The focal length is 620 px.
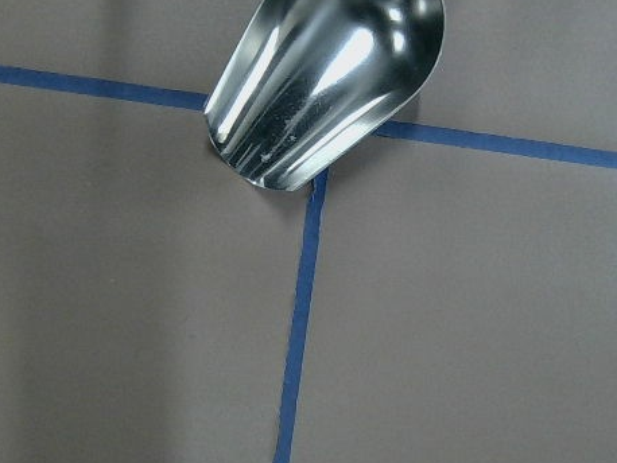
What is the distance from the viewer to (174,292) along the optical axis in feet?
1.211

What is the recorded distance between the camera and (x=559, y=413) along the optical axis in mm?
388

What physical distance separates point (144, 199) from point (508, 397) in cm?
25.2

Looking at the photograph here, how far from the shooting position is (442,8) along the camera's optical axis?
13.28 inches

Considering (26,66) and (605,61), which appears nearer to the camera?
(26,66)

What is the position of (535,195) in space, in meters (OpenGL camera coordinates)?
(0.139, 0.022, -0.383)

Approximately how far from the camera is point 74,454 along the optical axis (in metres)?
0.367

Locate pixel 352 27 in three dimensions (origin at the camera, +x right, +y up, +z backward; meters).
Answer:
(0.024, 0.114, -0.348)

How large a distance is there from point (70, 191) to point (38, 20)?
10.1cm

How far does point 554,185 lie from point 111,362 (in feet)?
0.946

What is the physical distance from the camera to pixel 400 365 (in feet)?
1.248

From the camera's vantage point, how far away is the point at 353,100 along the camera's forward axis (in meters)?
0.351

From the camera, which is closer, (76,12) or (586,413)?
(76,12)

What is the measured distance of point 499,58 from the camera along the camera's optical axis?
1.245 feet

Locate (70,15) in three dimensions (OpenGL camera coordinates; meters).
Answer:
(-0.139, 0.126, -0.360)

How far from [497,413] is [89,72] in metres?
0.320

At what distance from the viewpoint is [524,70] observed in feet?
1.250

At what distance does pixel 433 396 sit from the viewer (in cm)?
38.2

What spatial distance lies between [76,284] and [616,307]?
329 mm

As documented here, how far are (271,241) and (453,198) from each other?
0.113 m
